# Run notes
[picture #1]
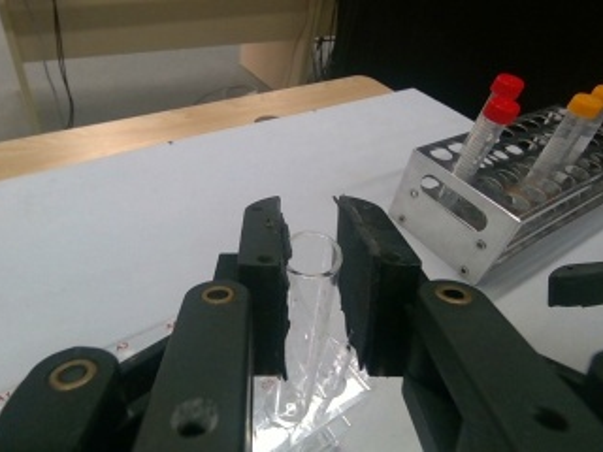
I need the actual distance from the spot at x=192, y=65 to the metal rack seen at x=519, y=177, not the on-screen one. 2213 millimetres
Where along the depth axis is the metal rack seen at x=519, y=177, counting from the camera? 339 millimetres
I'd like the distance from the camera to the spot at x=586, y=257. 399 millimetres
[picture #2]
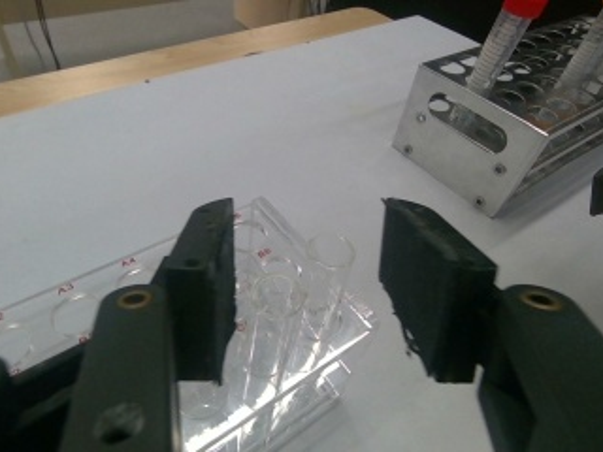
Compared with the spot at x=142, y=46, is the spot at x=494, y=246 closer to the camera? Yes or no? yes
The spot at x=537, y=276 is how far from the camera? 274 millimetres
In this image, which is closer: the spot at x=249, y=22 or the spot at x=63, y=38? the spot at x=63, y=38
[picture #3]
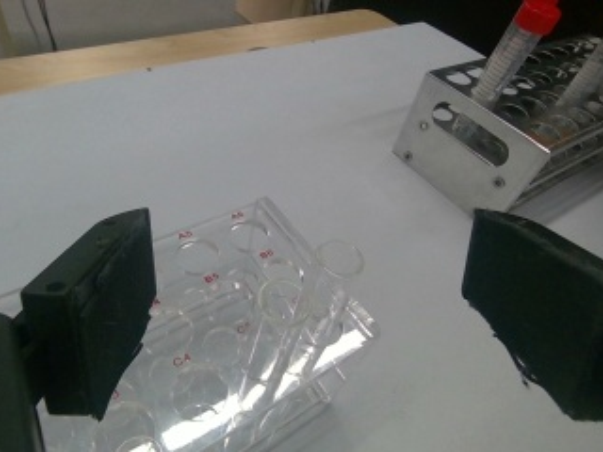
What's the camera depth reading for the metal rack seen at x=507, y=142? 272 millimetres
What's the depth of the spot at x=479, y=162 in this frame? 292 millimetres
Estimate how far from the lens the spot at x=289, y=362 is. 140 millimetres
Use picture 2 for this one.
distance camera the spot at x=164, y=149 313 millimetres
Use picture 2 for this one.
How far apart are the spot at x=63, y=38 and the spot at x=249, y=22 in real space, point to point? 922 millimetres
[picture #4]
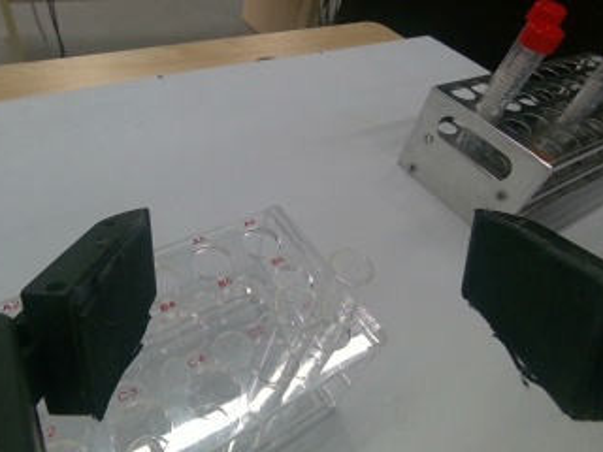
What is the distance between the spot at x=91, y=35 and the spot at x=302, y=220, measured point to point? 1963 millimetres
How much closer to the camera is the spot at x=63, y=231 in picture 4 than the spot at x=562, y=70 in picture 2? 79 millimetres
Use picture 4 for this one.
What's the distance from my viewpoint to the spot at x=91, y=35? 1767 millimetres
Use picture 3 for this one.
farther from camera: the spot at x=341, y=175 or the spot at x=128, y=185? the spot at x=341, y=175
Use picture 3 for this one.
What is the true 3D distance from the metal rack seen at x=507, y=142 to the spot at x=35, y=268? 296 millimetres
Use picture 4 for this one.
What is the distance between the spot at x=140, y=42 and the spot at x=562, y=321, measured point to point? 2092 millimetres
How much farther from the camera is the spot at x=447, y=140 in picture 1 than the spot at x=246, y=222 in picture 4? 186 millimetres
